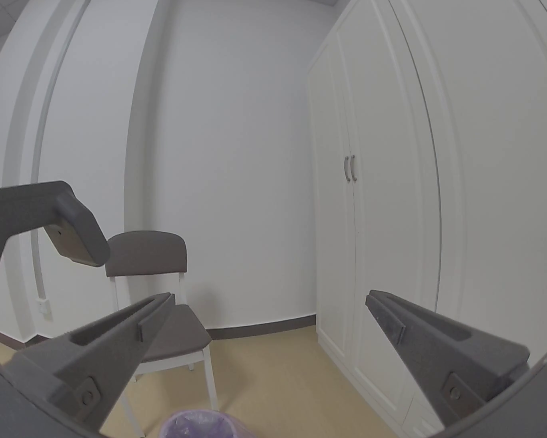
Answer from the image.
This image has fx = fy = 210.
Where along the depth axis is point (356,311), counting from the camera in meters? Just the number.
0.847
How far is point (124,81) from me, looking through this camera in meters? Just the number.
0.847
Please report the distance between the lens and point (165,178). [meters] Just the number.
1.199
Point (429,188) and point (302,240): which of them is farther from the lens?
point (302,240)
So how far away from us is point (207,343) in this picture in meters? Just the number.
0.661
